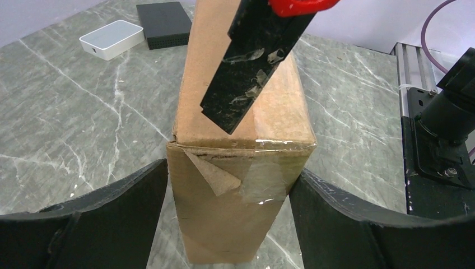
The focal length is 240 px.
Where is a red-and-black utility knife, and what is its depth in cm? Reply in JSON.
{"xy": [271, 22], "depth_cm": 6.0}
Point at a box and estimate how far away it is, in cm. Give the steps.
Pixel: (234, 171)
Edges: (175, 123), (311, 151)
Size in pixels = √((311 - 175)² + (151 - 123)²) = 139 px
Real size ≈ 5.7 cm
Distance = focal length · real size / size in pixels = 240 · 5.7 / 139 = 9.8 cm
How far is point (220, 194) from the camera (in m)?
0.123
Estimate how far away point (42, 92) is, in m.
0.372
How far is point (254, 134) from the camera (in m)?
0.097
